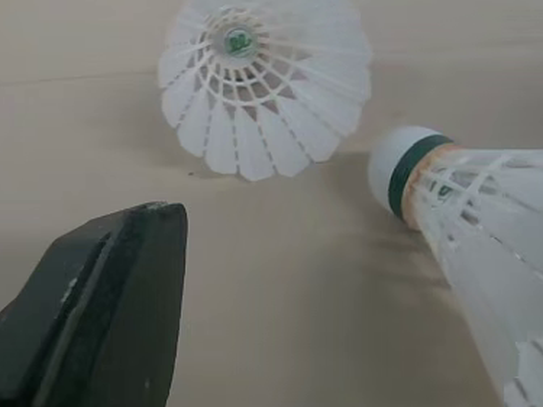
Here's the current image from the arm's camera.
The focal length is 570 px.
hey which is further back, pixel <57, 264> or pixel <504, 216>
Tell me briefly.
Comparing pixel <57, 264> with pixel <504, 216>, the object at greater depth is pixel <504, 216>.
hey which is further back, pixel <462, 291> or pixel <165, 57>
Tell me briefly.
Comparing pixel <462, 291> with pixel <165, 57>, the object at greater depth is pixel <165, 57>.
hey which is further back, pixel <439, 36> or pixel <358, 391>
Tell me briefly.
Comparing pixel <439, 36> with pixel <358, 391>, the object at greater depth is pixel <439, 36>.
